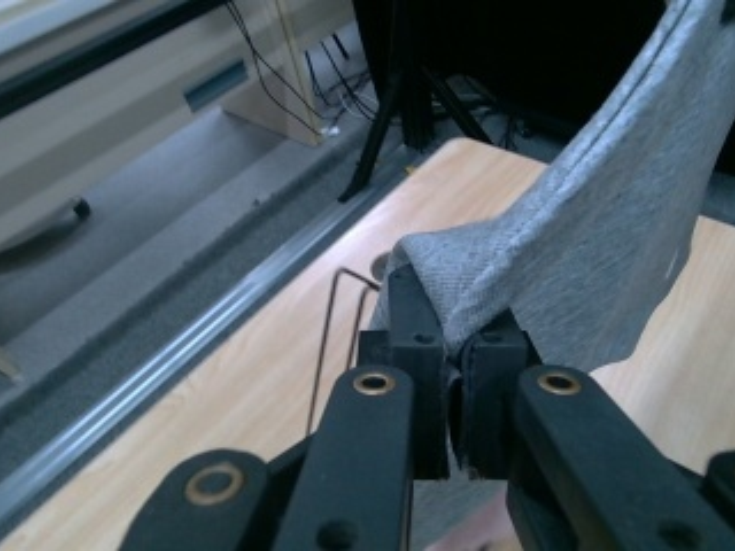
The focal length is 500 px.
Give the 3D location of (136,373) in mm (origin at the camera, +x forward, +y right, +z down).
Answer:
(1271, -580, 246)

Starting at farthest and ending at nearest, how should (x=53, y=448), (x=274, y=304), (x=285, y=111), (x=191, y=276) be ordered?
(x=285, y=111), (x=191, y=276), (x=53, y=448), (x=274, y=304)

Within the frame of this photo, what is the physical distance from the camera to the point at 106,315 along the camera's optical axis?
1433 millimetres

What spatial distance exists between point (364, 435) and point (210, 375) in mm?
492

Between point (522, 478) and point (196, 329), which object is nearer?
point (522, 478)

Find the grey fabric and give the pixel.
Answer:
[600,219]

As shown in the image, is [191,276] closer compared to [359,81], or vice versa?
[191,276]

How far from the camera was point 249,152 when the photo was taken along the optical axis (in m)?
1.840

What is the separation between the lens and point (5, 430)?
48.86 inches

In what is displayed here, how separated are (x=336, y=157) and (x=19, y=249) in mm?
1102

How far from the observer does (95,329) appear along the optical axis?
1406 mm

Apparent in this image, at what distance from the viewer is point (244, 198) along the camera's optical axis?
167.1 cm

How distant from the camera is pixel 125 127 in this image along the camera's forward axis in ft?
4.265

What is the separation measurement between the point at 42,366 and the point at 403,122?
1265 mm

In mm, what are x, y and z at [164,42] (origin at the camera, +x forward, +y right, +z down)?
(1274, -514, -590)

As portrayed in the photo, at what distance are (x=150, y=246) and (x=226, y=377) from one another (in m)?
1.217

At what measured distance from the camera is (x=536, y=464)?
69 mm

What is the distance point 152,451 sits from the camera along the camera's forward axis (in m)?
0.476
